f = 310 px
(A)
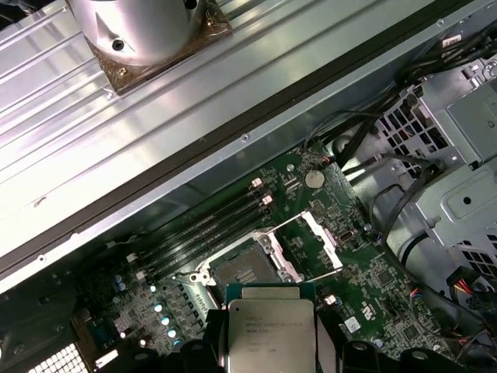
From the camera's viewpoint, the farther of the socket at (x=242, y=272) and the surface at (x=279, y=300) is the socket at (x=242, y=272).
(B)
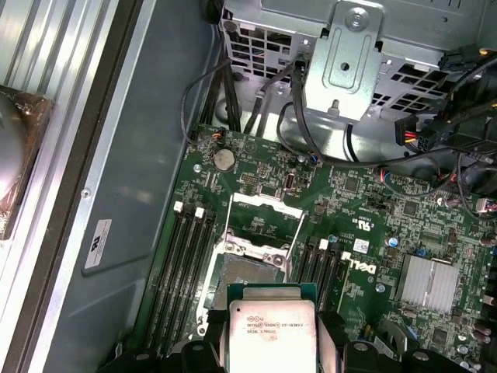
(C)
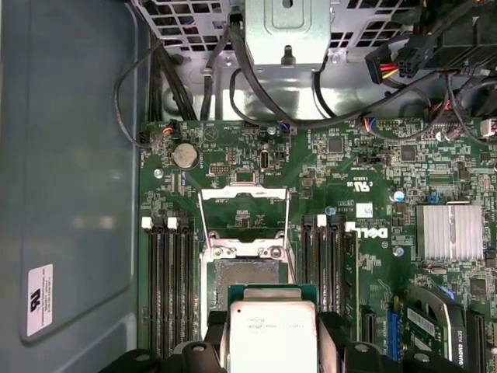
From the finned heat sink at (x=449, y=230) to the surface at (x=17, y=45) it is 28 centimeters.
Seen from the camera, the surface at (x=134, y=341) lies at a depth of 25 centimeters.
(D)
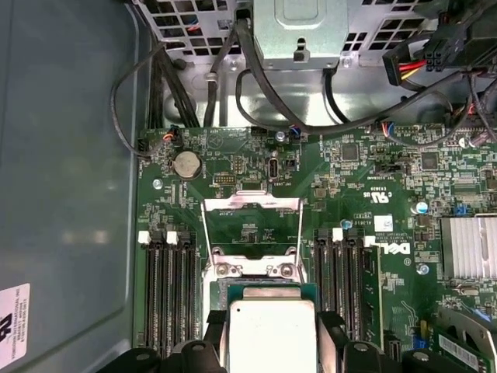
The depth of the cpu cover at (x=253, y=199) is 23 centimeters.
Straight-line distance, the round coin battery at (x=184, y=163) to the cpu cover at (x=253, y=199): 6 centimeters.
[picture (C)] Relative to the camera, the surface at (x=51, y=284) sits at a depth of 15 centimeters.
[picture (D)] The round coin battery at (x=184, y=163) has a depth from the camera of 23 centimeters.
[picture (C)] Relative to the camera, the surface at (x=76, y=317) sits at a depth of 18 centimeters.
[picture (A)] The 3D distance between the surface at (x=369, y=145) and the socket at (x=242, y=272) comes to 20 centimeters.
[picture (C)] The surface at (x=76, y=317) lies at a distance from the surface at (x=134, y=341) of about 9 centimeters.
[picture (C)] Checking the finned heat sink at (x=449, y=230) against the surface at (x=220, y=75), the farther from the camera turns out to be the surface at (x=220, y=75).
